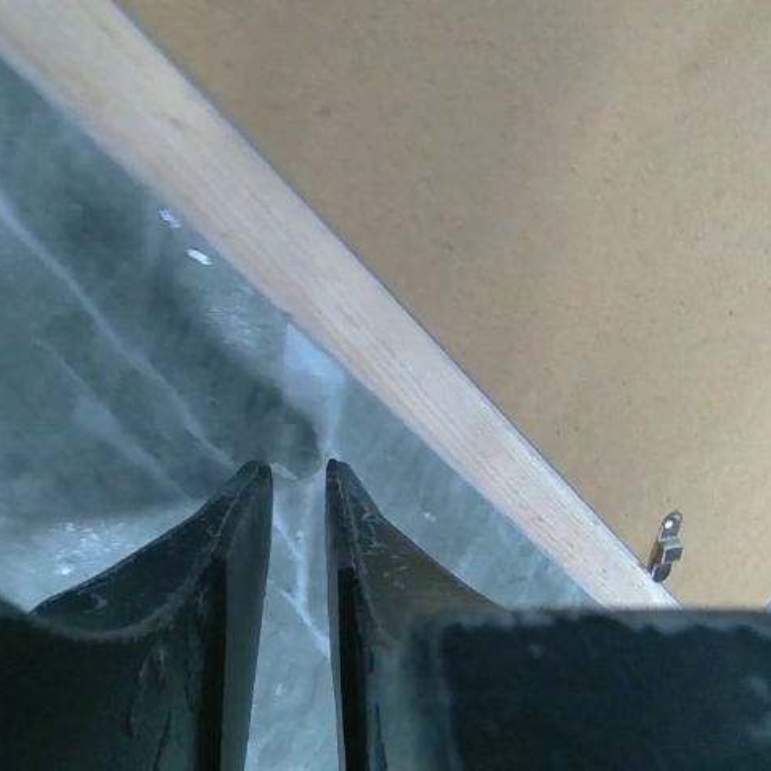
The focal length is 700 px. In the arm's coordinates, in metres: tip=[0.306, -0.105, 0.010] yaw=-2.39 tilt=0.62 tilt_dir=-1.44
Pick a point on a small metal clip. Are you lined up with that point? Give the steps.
Small metal clip: pixel (667, 550)
Spot straight below the gripper: (286, 460)
Error right in the image ≈ 0.116 m
Error up in the image ≈ -0.048 m
Image right, in the arm's axes = (cos(yaw), sin(yaw)) = (cos(-2.39), sin(-2.39)) = (-0.731, -0.683)
Image up, in the arm's axes = (-sin(yaw), cos(yaw)) = (0.683, -0.731)
Move = error right * image right + error up * image up = 0.116 * (-0.731, -0.683) + (-0.048) * (0.683, -0.731) = (-0.118, -0.044) m
Goal = tip + move = (0.306, -0.105) + (-0.118, -0.044) = (0.188, -0.149) m
Distance to move = sqrt((-0.118)^2 + (-0.044)^2) = 0.126 m
Lined up (within 0.02 m)? 0.126 >= 0.02, so no
